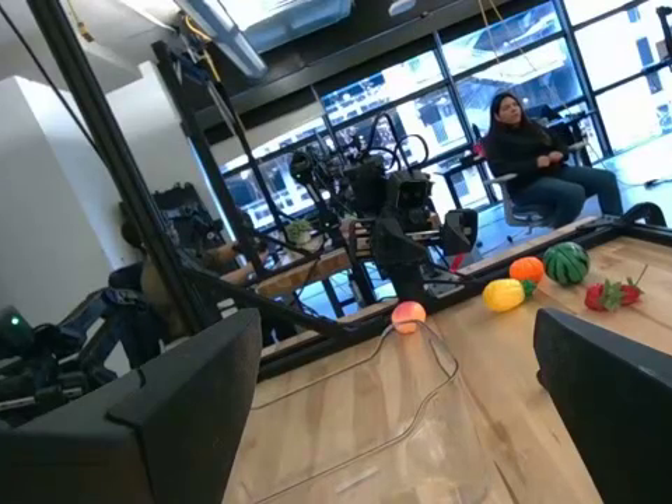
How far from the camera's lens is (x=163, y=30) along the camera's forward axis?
12.408ft

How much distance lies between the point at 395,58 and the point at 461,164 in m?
1.111

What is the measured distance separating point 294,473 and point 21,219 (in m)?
3.671

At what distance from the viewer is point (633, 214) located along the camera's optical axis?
72.9 centimetres

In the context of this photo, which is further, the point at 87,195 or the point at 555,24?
the point at 555,24

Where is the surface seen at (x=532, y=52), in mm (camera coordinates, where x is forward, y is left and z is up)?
(3837, -1714, 1738)

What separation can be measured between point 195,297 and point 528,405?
0.547 m

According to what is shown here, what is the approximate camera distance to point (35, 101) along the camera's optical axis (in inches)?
131.63

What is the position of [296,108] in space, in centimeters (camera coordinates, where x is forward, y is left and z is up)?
(415.1, 35.4, 129.8)

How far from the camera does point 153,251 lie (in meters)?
0.741

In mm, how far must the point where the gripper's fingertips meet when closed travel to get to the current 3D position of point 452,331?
574

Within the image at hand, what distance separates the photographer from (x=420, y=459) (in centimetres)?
41.3

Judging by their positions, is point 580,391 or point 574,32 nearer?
point 580,391

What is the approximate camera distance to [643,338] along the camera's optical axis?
1.451 feet

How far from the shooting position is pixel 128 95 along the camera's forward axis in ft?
12.547

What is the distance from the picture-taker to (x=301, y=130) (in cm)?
417.9

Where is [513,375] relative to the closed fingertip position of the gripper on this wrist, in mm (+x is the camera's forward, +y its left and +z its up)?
(370, -173, -115)

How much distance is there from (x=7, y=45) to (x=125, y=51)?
81.6 centimetres

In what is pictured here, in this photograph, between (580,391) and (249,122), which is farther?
(249,122)

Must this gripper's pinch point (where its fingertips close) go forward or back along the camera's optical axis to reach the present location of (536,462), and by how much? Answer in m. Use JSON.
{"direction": "forward", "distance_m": 0.243}

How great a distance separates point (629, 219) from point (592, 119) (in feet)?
12.169

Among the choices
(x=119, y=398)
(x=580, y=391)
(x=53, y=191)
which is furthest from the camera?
(x=53, y=191)

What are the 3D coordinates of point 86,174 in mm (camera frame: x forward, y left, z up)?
(3544, 1875, 585)

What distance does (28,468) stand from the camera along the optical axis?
42mm

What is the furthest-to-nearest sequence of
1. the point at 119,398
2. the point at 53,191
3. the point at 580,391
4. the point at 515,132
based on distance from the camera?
1. the point at 53,191
2. the point at 515,132
3. the point at 580,391
4. the point at 119,398

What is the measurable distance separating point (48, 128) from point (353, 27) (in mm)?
2521

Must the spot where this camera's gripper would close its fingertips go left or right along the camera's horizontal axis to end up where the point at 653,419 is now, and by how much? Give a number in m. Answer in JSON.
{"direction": "right", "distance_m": 0.032}
